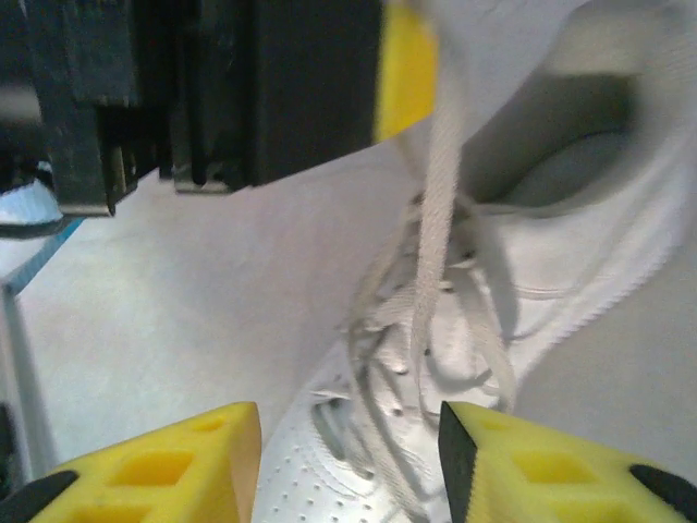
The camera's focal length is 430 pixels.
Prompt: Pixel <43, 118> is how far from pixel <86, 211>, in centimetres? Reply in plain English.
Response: I'd say 1.8 cm.

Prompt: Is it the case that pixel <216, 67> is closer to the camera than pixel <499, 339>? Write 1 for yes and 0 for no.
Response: 1

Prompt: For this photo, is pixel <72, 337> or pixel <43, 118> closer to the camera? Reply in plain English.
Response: Closer: pixel <43, 118>

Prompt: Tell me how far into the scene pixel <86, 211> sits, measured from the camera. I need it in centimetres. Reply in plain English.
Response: About 8.5 cm.

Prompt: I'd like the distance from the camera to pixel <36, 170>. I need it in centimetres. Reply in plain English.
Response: It's about 11.2 cm away.

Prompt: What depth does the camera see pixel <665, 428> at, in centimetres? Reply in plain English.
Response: Somewhere near 18.0 cm.

